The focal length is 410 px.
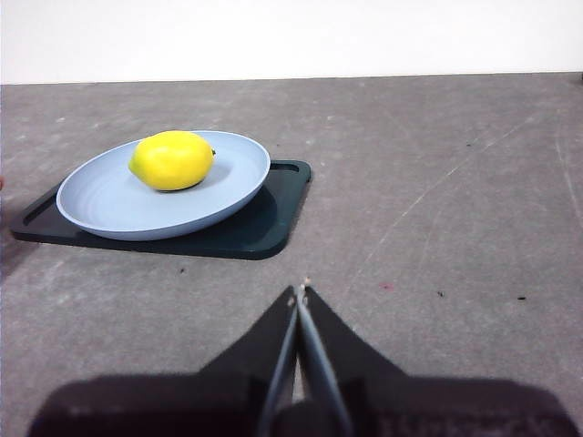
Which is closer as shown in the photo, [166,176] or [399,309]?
[399,309]

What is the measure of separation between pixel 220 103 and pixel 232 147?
236mm

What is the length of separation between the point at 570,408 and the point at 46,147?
62.0cm

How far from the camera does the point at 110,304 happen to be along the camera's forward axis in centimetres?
30.1

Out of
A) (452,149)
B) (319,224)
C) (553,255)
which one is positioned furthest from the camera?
(452,149)

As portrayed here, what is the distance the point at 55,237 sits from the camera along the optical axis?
367mm

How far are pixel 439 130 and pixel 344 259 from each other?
0.274m

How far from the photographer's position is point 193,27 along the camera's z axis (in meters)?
0.727

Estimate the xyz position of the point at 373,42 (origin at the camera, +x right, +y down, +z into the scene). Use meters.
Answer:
(0.125, -0.295, 0.695)

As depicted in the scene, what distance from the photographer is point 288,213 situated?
1.209 feet

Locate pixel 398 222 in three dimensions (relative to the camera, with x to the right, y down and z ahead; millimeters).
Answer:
(87, 5, 359)

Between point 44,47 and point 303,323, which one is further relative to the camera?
point 44,47

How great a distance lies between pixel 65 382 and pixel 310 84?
1.948 ft

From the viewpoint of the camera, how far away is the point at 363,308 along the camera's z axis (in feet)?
0.919

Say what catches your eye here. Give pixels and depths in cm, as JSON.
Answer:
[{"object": "flat black tray", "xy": [265, 228], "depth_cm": 35.3}, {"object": "blue plate", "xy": [101, 201], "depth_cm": 40.1}, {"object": "yellow lemon", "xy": [171, 159], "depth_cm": 38.1}]

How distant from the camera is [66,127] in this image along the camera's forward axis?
615 mm

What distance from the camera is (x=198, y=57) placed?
0.755 meters

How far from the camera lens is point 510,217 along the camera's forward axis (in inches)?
13.87
